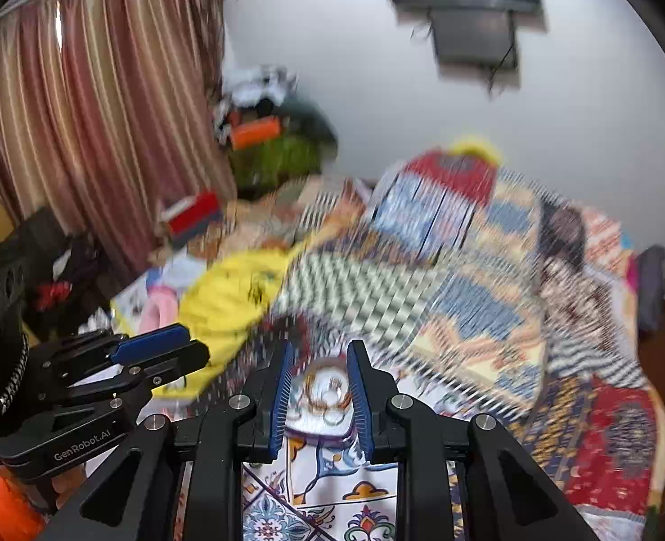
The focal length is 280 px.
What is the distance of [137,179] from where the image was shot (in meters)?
1.306

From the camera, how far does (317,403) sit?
0.256 metres

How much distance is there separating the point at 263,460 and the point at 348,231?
0.554m

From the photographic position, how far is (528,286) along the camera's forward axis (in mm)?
442

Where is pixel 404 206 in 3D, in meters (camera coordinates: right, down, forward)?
(0.163, -0.145, 0.604)

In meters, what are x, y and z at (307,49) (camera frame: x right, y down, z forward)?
(-0.128, -1.341, 1.290)

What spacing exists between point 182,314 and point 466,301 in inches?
20.58

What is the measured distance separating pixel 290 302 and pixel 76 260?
123.5 cm

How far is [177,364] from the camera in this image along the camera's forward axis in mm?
166

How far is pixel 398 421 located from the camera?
7.2cm

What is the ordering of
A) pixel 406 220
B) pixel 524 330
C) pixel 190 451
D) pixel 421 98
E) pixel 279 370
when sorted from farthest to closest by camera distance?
1. pixel 421 98
2. pixel 406 220
3. pixel 524 330
4. pixel 279 370
5. pixel 190 451

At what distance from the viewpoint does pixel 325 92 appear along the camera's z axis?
1435mm

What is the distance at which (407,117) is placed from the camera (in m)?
1.284

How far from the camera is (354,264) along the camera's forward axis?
444 mm

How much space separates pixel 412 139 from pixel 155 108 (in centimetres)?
156.2

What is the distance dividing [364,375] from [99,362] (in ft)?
0.599

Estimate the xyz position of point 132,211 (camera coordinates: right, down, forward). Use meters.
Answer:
(-1.181, -0.364, 1.317)

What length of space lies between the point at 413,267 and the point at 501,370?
196mm

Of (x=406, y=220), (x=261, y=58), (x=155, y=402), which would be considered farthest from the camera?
(x=261, y=58)

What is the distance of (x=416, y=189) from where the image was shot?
62.7 centimetres

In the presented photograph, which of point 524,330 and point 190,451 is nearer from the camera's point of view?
point 190,451

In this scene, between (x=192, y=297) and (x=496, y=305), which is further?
(x=192, y=297)

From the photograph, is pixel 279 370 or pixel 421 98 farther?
pixel 421 98
